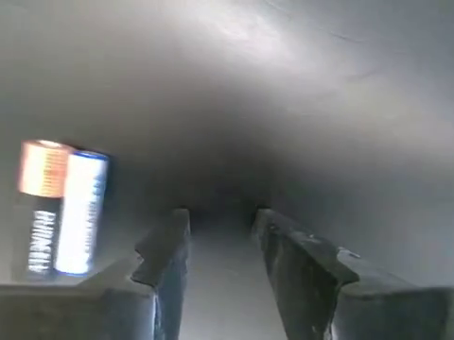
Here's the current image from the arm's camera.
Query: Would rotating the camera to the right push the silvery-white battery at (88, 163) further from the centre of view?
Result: yes
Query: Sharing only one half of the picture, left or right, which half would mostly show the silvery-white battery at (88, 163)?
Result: left
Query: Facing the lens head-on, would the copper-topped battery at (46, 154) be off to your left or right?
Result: right
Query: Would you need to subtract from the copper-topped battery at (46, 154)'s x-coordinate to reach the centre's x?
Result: no
